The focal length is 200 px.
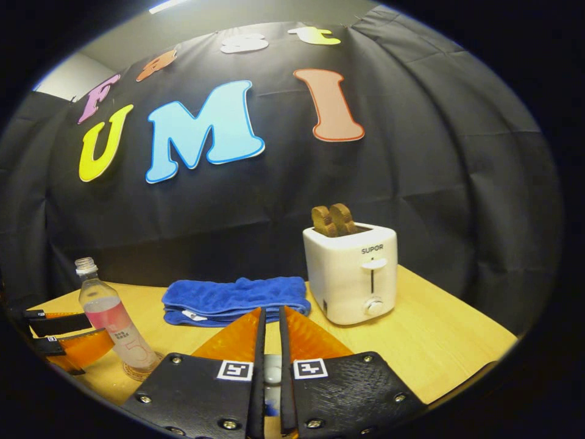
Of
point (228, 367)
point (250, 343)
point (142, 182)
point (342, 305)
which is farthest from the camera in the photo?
point (142, 182)

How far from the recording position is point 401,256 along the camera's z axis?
49.8cm

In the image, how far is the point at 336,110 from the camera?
47.6 centimetres

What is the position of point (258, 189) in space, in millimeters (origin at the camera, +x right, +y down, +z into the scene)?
(-81, -82, 463)

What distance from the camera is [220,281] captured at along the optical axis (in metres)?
0.47

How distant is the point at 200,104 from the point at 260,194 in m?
0.36

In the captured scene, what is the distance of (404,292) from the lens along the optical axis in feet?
1.05

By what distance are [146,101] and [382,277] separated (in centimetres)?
85.9

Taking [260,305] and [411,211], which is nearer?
[260,305]

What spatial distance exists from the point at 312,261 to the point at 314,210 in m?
0.11

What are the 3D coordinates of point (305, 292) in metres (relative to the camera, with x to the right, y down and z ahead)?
(0.035, 0.195, 0.428)

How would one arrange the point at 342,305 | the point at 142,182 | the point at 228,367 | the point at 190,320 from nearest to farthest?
the point at 228,367 < the point at 342,305 < the point at 190,320 < the point at 142,182

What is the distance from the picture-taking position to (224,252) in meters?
0.47

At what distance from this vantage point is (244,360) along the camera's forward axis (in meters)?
0.07

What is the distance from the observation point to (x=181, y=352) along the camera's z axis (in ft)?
0.64

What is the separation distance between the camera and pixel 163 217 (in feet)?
1.45

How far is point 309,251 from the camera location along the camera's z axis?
391 millimetres

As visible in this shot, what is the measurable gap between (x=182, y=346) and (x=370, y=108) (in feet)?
2.65

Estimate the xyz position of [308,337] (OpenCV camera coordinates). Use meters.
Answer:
(0.011, 0.078, 0.095)

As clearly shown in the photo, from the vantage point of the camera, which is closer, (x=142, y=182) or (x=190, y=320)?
(x=190, y=320)

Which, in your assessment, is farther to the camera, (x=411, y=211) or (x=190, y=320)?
(x=411, y=211)

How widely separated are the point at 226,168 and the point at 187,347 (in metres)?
0.45

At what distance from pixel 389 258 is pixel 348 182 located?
0.966ft
